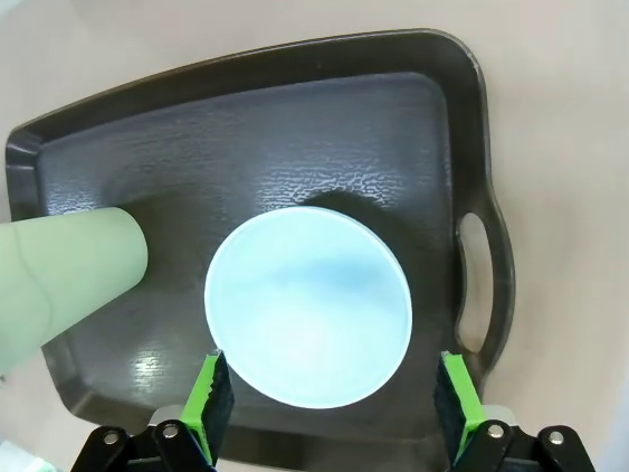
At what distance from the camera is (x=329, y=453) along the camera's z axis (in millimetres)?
274

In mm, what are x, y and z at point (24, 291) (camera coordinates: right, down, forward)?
(-151, 27, 171)

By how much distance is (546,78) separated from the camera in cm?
19.8

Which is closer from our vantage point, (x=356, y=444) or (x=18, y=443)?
(x=356, y=444)

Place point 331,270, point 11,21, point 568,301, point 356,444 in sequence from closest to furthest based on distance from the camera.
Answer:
point 331,270 → point 568,301 → point 356,444 → point 11,21

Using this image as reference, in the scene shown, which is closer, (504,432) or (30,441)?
(504,432)

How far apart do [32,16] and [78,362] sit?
351 mm

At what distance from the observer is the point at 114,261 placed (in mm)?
250

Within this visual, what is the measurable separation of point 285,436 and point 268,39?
0.29 meters

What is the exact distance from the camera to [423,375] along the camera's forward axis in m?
0.25

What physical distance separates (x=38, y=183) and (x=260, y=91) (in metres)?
0.24

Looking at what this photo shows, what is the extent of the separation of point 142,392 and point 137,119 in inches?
9.25

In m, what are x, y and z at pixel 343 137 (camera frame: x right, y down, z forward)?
(0.017, -0.059, 0.237)

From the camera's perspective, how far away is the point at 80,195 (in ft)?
0.99

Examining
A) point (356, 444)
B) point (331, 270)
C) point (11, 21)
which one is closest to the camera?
point (331, 270)

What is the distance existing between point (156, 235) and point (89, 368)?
0.18 meters

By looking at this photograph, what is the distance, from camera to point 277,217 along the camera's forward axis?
0.20 m

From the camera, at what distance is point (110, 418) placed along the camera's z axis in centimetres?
32.9

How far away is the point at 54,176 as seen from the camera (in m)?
0.31

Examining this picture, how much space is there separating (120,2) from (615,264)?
40.4 centimetres

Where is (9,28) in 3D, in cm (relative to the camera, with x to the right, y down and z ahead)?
(-32.4, -22.3, 30.1)

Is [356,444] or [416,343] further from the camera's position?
[356,444]

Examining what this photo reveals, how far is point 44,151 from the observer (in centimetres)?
30.6
